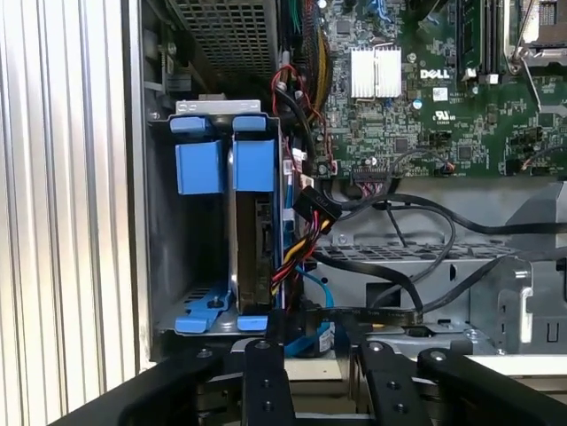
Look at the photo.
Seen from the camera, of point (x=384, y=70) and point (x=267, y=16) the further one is point (x=384, y=70).
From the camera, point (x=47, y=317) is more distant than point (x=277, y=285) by 15.3 centimeters.
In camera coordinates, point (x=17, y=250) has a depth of 33.9 centimeters.
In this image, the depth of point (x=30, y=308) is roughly 33.9 centimeters.
